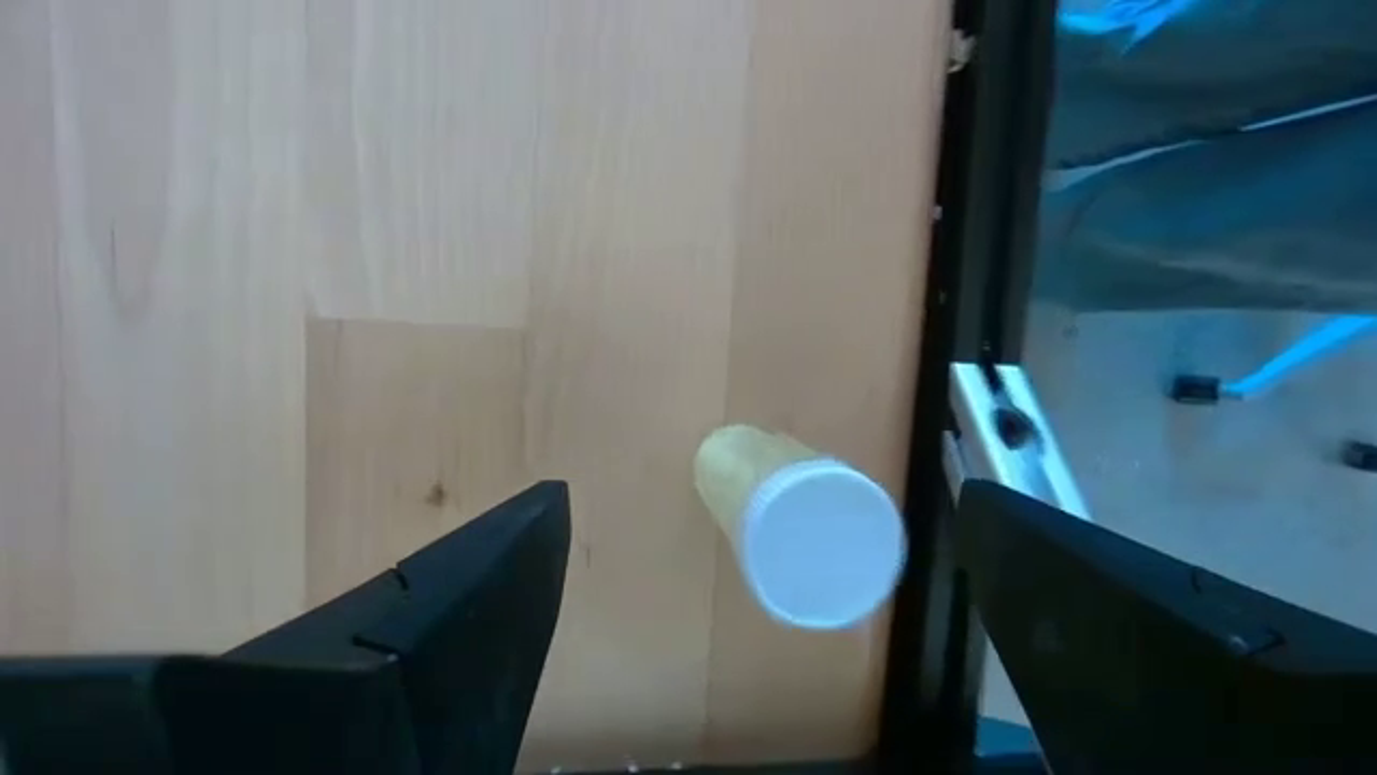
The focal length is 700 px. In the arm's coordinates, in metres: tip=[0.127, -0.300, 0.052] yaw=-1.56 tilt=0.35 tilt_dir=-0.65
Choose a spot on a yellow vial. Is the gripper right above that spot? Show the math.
Yellow vial: pixel (797, 519)
Where the gripper would land: (758, 516)
Gap right in the picture ≈ 0.006 m
Gap up in the picture ≈ -0.001 m
Picture right, in the arm's axes = (cos(yaw), sin(yaw)) = (cos(-1.56), sin(-1.56)) = (0.011, -1.000)
Picture up, in the arm's axes = (-sin(yaw), cos(yaw)) = (1.000, 0.011)
Move = gap right * picture right + gap up * picture up = 0.006 * (0.011, -1.000) + (-0.001) * (1.000, 0.011) = (-0.001, -0.006) m
Target = tip + move = (0.127, -0.300) + (-0.001, -0.006) = (0.126, -0.306) m
Length of the move = sqrt((-0.001)^2 + (-0.006)^2) = 0.006 m
Lined up (within 0.02 m)? 0.006 < 0.02, so yes
